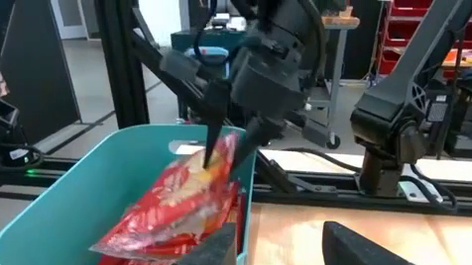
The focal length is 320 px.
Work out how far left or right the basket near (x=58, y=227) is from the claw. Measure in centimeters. left 18.3 centimeters
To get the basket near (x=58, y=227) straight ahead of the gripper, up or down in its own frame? down
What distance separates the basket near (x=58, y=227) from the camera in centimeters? around 28.9 centimeters
